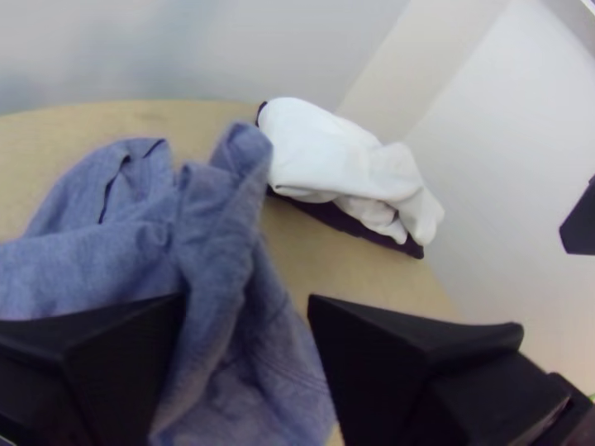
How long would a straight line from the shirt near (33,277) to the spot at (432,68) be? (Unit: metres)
Close to 1.142 m.

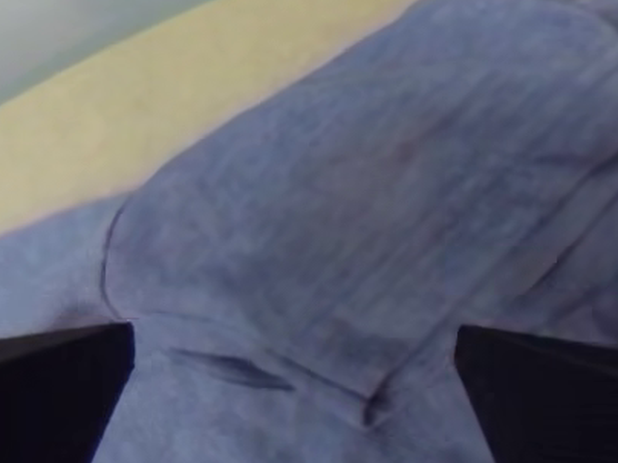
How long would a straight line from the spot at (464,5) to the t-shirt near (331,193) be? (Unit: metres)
Close to 0.082 m.

